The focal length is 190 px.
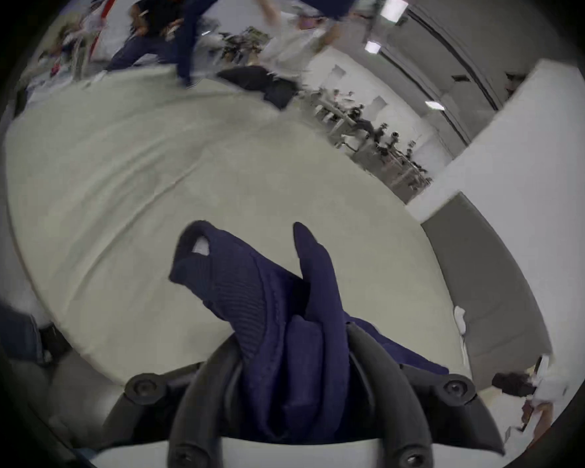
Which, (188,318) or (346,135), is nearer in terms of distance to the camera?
(188,318)

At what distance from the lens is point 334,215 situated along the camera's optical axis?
485 mm

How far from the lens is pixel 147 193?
8.96 inches

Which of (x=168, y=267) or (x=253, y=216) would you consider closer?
(x=168, y=267)

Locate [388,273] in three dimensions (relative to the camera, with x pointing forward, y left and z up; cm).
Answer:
(46.2, -26.2, -10.7)

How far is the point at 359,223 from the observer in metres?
0.540

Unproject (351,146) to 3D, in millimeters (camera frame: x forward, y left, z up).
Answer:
(2780, -956, 1448)

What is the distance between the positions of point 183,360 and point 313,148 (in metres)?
0.817

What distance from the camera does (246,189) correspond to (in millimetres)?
362

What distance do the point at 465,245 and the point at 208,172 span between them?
3.753ft

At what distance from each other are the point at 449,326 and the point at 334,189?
690 millimetres

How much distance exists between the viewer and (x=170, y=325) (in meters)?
0.160

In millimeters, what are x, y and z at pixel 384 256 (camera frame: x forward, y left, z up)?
(503, -269, -66)

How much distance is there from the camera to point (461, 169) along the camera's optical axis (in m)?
1.038

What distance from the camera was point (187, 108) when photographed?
444mm

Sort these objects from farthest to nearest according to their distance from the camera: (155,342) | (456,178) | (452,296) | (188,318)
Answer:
1. (456,178)
2. (452,296)
3. (188,318)
4. (155,342)

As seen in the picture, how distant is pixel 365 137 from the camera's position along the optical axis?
266.5 cm

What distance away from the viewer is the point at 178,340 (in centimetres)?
15.5

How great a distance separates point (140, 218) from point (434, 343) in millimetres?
727

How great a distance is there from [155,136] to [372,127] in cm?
314.5

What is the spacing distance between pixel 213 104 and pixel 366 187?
74.8 cm

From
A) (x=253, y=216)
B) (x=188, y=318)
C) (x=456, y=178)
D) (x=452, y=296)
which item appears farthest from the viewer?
(x=456, y=178)
